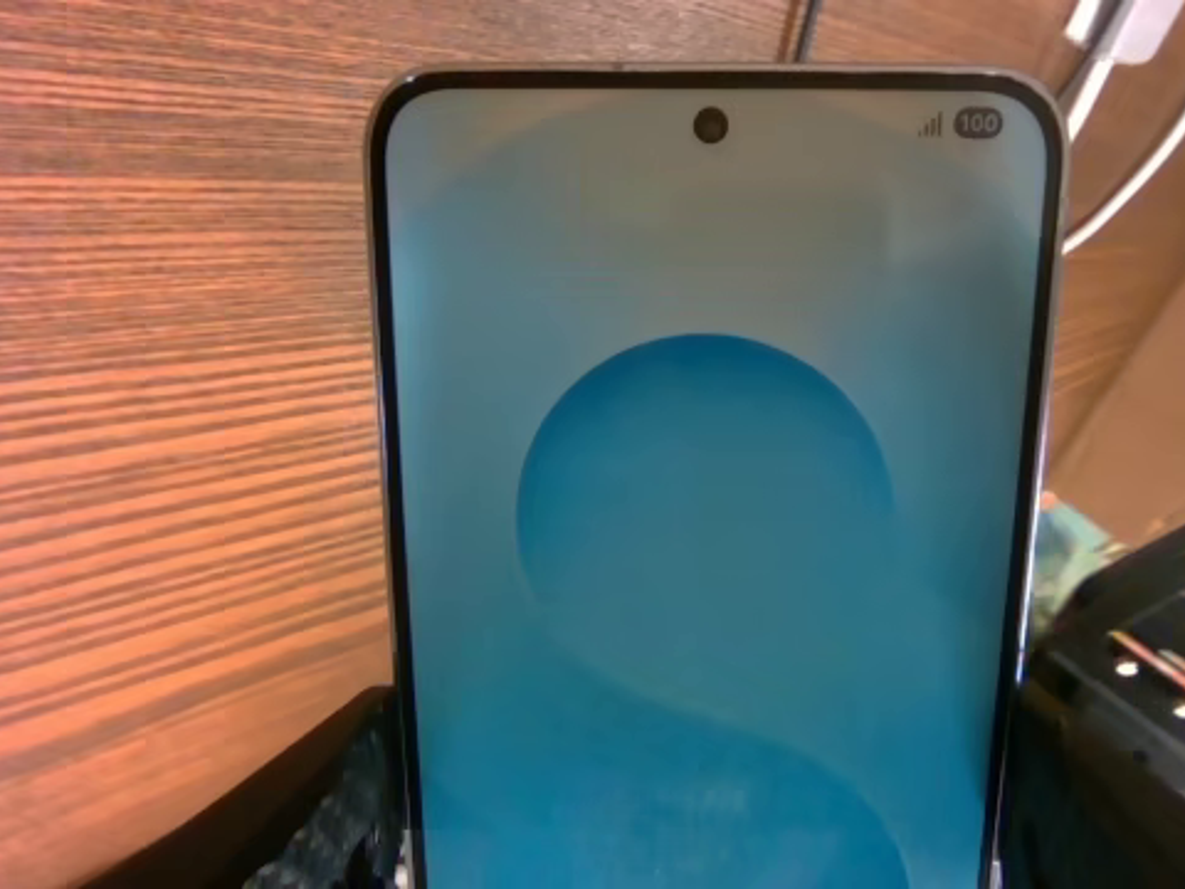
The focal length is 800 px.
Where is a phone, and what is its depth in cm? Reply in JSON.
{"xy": [717, 260], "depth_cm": 7.8}
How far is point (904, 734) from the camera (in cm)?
8.7
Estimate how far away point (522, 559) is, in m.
0.084
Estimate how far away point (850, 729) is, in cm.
8.7
